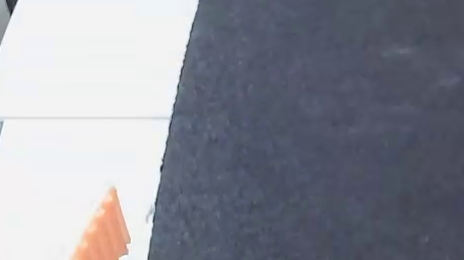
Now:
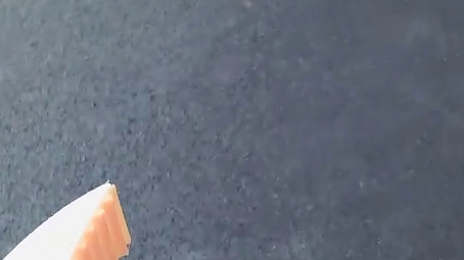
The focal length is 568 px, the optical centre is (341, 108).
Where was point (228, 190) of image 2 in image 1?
[430, 16]
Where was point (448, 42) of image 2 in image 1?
out of view
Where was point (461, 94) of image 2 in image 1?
out of view
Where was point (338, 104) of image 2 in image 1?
out of view
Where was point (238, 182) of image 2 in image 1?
[437, 12]
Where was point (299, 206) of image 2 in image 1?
out of view
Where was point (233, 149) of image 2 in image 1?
out of view
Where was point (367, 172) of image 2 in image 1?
out of view
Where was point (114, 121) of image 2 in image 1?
out of view
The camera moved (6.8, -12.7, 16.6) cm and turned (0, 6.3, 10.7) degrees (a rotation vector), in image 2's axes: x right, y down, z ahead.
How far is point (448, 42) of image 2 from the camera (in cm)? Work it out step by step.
Match in image 1: out of view, so can't triangulate
Estimated depth ~ 32.2 cm
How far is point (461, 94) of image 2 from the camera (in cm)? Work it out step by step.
Match in image 1: out of view, so can't triangulate
Estimated depth ~ 30.6 cm
